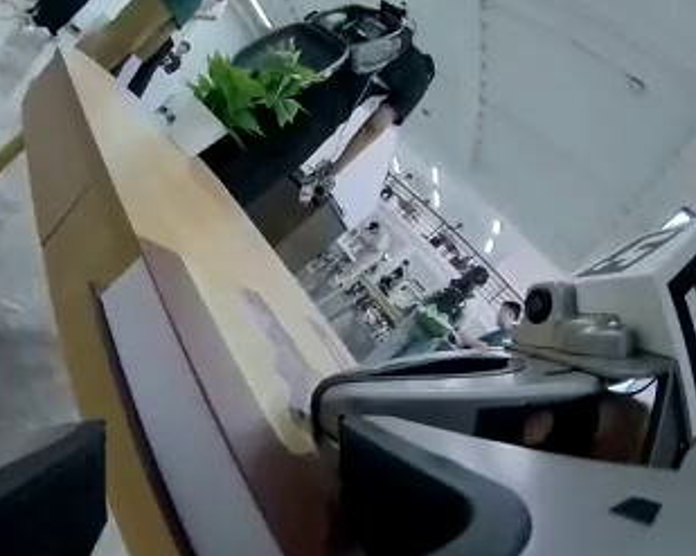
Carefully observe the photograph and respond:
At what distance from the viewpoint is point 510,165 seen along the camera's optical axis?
160.63 inches

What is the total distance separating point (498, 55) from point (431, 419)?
11.978 feet

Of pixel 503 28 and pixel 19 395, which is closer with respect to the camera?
pixel 19 395

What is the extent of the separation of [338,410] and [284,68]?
2.261 ft

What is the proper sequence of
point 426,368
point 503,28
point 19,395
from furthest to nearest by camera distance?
point 503,28, point 19,395, point 426,368

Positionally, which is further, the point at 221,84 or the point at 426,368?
the point at 221,84

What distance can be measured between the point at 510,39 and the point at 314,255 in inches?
97.72

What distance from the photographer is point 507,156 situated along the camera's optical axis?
398.4cm

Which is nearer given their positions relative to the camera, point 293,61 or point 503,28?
point 293,61

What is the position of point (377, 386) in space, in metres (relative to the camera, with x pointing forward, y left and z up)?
(0.136, -0.012, -0.042)

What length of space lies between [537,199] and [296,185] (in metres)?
3.403

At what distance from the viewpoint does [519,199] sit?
443.2cm

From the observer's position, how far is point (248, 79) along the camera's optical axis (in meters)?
0.603

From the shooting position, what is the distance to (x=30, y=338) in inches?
20.52

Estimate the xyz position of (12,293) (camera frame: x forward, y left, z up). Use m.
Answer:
(0.523, 0.746, -0.052)

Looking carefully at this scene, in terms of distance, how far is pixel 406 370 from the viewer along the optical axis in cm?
15.7

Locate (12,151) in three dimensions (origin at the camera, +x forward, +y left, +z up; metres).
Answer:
(0.406, 0.616, 0.244)

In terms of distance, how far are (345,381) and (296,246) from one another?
192.3 centimetres

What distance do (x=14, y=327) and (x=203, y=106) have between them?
25.13 inches

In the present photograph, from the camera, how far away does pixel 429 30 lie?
3.197 metres

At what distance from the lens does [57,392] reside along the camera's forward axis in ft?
1.732

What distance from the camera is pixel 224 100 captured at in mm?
596

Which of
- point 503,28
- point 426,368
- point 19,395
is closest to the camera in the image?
point 426,368
